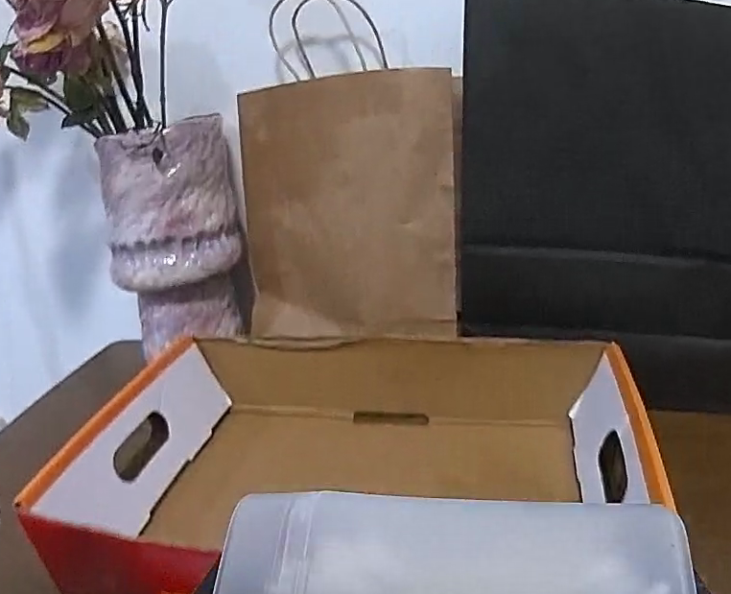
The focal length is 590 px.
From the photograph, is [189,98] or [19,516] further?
[189,98]

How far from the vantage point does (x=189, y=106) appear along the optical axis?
58.0 cm

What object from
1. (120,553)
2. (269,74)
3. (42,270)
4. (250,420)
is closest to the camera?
(120,553)

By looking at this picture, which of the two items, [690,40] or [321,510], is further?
[690,40]

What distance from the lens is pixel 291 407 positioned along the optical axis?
0.465 meters

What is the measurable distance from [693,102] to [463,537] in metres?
0.386

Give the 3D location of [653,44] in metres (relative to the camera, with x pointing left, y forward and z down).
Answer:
(-0.194, 0.357, -0.189)

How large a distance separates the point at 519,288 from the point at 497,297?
18mm

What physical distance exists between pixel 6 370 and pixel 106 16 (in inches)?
23.37

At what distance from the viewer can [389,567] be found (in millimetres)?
90

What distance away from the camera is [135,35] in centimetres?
41.9

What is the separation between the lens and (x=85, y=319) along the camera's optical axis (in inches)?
28.11

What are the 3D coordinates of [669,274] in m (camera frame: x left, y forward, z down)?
(-0.224, 0.399, -0.023)

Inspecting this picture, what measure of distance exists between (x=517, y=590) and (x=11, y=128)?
55.5 centimetres

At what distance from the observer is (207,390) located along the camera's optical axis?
0.455 meters

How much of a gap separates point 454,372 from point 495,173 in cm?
15.0

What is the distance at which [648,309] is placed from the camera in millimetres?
410

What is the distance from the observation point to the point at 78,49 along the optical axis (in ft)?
1.304

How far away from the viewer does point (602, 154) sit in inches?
15.43

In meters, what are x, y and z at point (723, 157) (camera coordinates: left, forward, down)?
(-0.250, 0.361, -0.111)

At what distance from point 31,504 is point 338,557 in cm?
26.0

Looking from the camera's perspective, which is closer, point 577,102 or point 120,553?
point 120,553

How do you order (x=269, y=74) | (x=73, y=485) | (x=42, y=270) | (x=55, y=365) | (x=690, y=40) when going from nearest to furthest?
(x=73, y=485) < (x=690, y=40) < (x=269, y=74) < (x=42, y=270) < (x=55, y=365)
